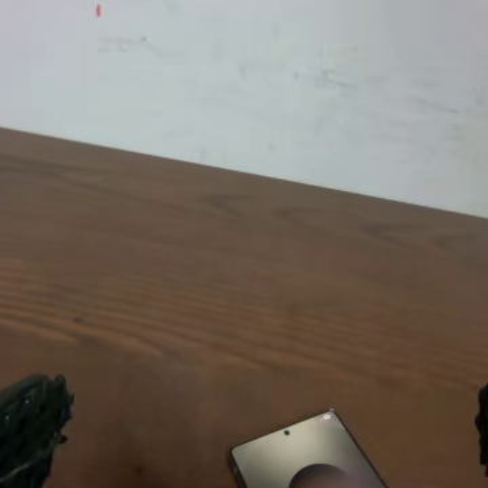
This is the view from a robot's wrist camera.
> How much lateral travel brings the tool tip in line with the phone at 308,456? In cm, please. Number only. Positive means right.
2.1
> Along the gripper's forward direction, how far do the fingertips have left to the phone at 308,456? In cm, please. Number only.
10.9
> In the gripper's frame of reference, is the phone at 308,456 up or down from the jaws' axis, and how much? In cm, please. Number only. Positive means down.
15.7
